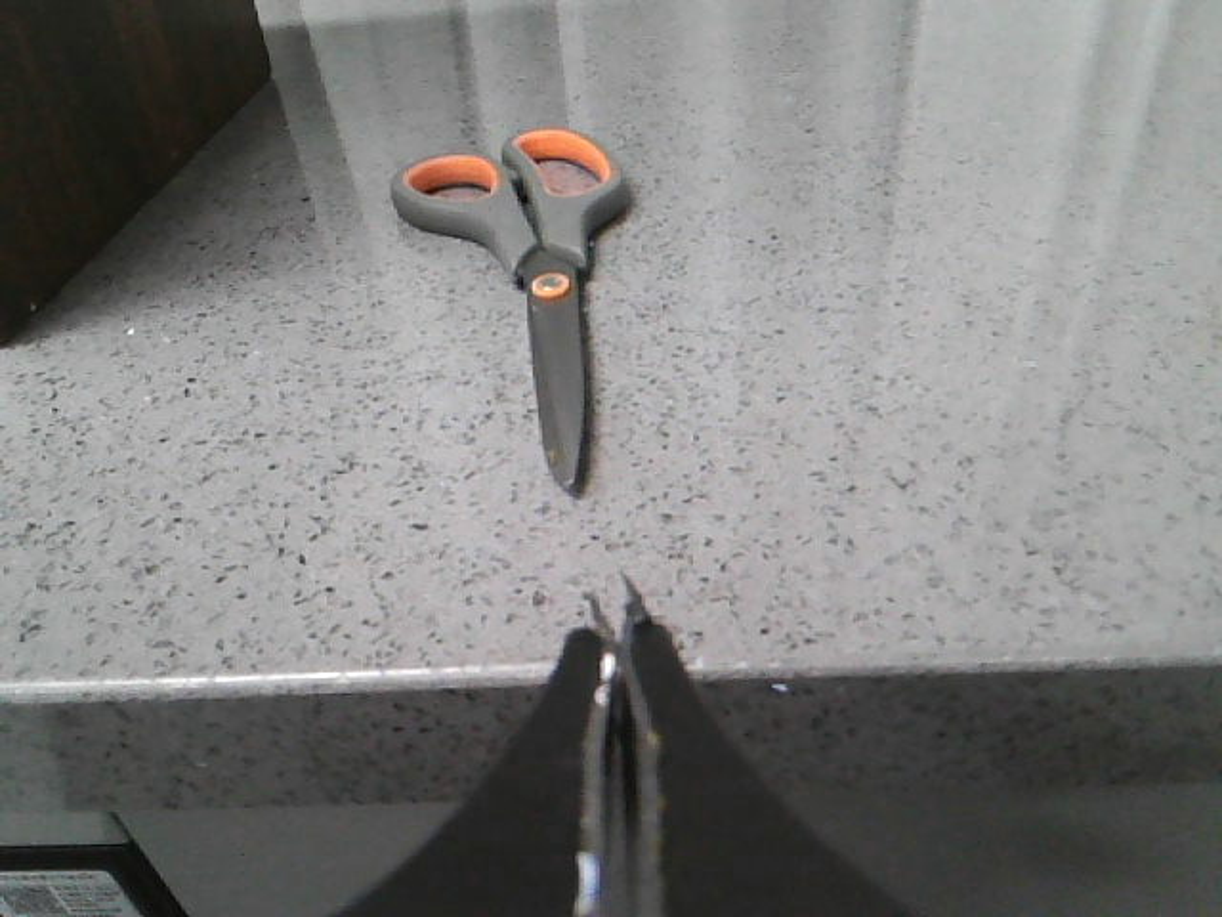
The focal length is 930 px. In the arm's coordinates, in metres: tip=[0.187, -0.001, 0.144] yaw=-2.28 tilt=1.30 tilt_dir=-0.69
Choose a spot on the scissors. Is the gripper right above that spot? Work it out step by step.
Scissors: at (545, 251)
Where the gripper would land: (645, 855)
Error right in the picture ~ -0.022 m
Error up in the picture ~ 0.187 m
Picture right, in the arm's axes = (cos(yaw), sin(yaw)) = (cos(-2.28), sin(-2.28)) = (-0.651, -0.759)
Picture up, in the arm's axes = (-sin(yaw), cos(yaw)) = (0.759, -0.651)
Move = error right * picture right + error up * picture up = -0.022 * (-0.651, -0.759) + 0.187 * (0.759, -0.651) = (0.156, -0.105) m
Target = tip + move = (0.187, -0.001) + (0.156, -0.105) = (0.343, -0.106) m
Distance to move = sqrt(0.156**2 + (-0.105)**2) = 0.188 m
Lined up (within 0.02 m)? 0.188 >= 0.02, so no
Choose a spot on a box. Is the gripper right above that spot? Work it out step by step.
Box: at (96, 115)
Where the gripper would land: (645, 855)
Error right in the picture ~ -0.171 m
Error up in the picture ~ 0.246 m
Picture right, in the arm's axes = (cos(yaw), sin(yaw)) = (cos(-2.28), sin(-2.28)) = (-0.651, -0.759)
Picture up, in the arm's axes = (-sin(yaw), cos(yaw)) = (0.759, -0.651)
Move = error right * picture right + error up * picture up = -0.171 * (-0.651, -0.759) + 0.246 * (0.759, -0.651) = (0.298, -0.030) m
Target = tip + move = (0.187, -0.001) + (0.298, -0.030) = (0.485, -0.031) m
Distance to move = sqrt(0.298**2 + (-0.030)**2) = 0.300 m
Lined up (within 0.02 m)? 0.300 >= 0.02, so no
